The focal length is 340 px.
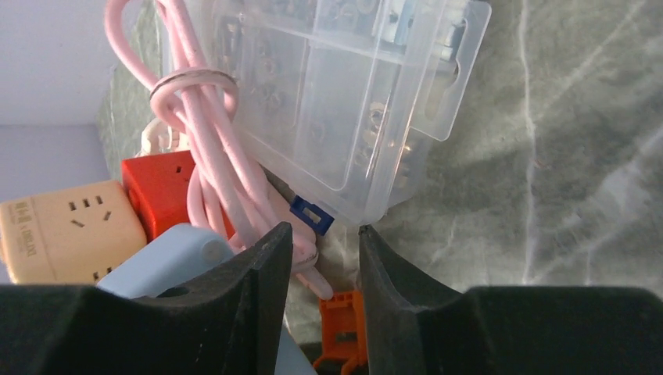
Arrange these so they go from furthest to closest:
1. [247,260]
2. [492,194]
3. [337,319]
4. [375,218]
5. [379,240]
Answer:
[337,319], [375,218], [492,194], [379,240], [247,260]

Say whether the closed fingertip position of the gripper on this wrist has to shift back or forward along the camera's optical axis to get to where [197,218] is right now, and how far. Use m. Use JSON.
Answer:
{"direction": "forward", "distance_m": 0.026}

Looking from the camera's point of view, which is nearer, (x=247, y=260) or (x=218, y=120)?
(x=247, y=260)

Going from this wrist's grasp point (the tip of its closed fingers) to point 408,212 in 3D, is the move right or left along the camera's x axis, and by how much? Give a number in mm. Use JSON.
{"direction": "right", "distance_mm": 41}

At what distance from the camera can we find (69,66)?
1.481 ft

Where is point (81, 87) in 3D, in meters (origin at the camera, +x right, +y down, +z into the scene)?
(-0.395, -0.151, 0.517)

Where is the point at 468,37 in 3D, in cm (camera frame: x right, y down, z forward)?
(5.2, -5.9, 13.3)

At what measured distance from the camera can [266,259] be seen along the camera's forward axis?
96 mm

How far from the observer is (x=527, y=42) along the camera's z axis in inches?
4.71

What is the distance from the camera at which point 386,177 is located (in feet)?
0.516

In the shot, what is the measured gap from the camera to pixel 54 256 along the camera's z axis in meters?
0.161

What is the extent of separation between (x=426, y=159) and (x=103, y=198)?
179mm

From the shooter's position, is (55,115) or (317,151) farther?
(55,115)

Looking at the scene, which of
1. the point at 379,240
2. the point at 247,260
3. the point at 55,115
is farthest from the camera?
the point at 55,115

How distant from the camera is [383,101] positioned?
0.153 metres

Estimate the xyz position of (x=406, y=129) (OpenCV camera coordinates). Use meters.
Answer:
(0.030, -0.024, 0.146)

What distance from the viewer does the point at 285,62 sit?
194 mm

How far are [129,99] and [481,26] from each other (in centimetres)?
48.0

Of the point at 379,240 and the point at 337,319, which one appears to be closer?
the point at 379,240

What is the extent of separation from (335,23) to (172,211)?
0.133m

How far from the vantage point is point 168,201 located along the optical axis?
19.1 centimetres

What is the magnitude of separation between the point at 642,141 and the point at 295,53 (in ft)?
0.513

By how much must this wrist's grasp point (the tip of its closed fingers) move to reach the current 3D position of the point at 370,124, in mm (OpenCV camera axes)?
(21, -47, 10)

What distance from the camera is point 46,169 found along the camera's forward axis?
61.2 centimetres

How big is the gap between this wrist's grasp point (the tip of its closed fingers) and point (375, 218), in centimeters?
3.1

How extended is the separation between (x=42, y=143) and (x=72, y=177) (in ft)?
0.251

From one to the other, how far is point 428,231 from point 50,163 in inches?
28.90
